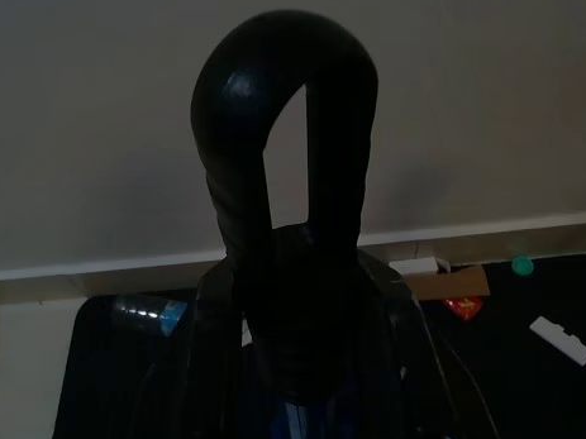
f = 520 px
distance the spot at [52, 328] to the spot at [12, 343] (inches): 2.8
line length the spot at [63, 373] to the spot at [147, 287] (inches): 7.0
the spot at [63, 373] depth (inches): 30.1
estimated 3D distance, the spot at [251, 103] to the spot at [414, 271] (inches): 28.0
